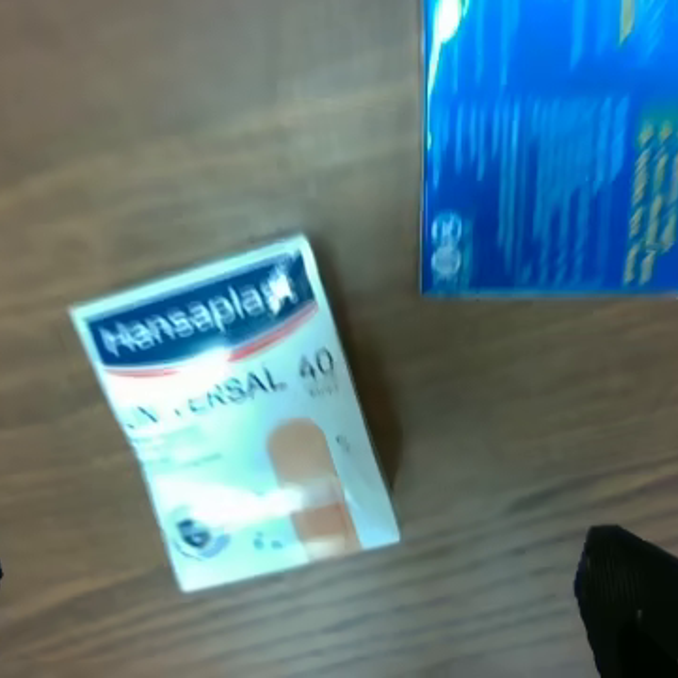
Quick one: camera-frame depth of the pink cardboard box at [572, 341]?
This image doesn't seem to have a pink cardboard box in it.
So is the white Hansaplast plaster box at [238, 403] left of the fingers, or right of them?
Left.
